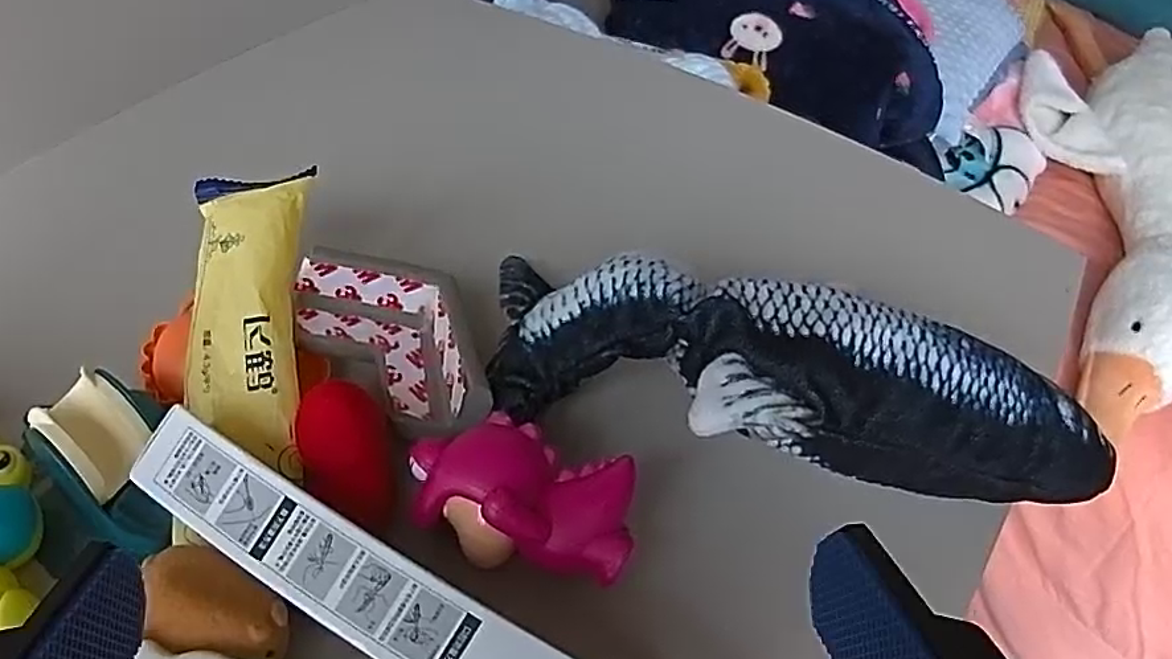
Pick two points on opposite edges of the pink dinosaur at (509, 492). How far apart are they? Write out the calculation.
True size ≈ 6.2 cm
Opposite edges: (414, 477), (630, 511)
Size in the image = sqrt((630 - 414)^2 + (511 - 477)^2) = 219 px
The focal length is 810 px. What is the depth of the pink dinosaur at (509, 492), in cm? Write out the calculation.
Distance from the camera = focal length * true size / size in the image = 810 * 6.2 / 219 = 22.9 cm
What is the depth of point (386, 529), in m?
0.25
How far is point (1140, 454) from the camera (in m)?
0.59
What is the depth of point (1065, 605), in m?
0.70
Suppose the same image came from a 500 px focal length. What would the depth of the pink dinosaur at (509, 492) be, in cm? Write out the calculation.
Distance from the camera = focal length * true size / size in the image = 500 * 6.2 / 219 = 14.2 cm
